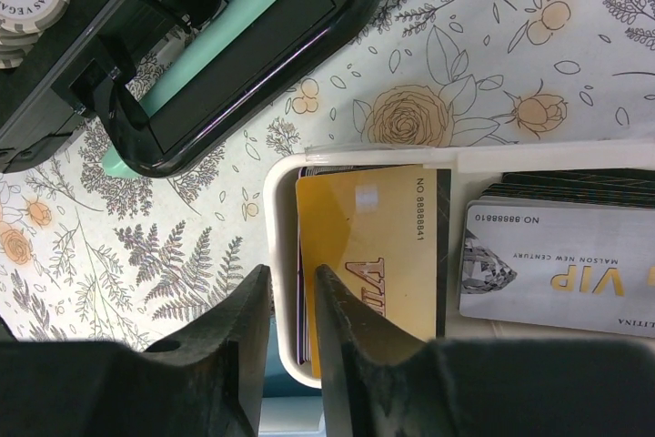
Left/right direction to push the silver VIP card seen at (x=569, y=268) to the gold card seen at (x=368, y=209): left.
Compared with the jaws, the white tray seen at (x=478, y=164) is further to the right in the image.
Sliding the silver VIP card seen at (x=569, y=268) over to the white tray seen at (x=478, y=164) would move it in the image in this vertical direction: up.
